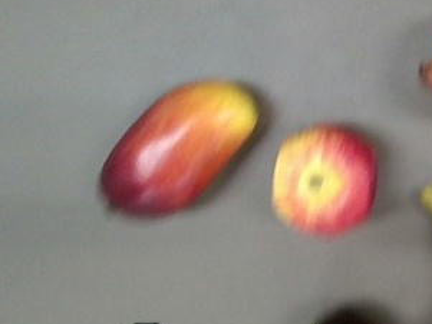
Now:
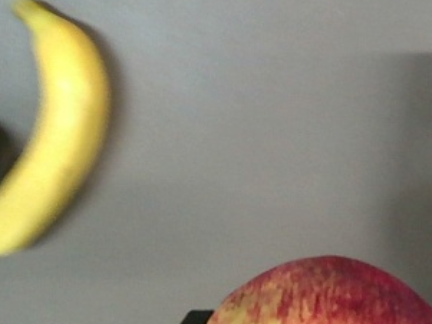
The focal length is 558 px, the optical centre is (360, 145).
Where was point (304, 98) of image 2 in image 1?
out of view
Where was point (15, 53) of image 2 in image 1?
[409, 236]
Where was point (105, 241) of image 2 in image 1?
out of view
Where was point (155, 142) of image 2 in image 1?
out of view
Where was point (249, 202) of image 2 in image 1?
out of view
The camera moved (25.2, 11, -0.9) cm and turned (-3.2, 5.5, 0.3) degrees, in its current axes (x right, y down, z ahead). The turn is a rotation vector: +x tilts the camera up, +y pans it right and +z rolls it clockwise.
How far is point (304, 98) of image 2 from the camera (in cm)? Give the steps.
In image 1: out of view, so can't triangulate
Depth by eye ≈ 40.9 cm
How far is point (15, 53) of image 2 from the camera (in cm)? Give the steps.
In image 1: (409, 236)
Lens distortion: too large to triangulate
Depth by eye ≈ 40.7 cm
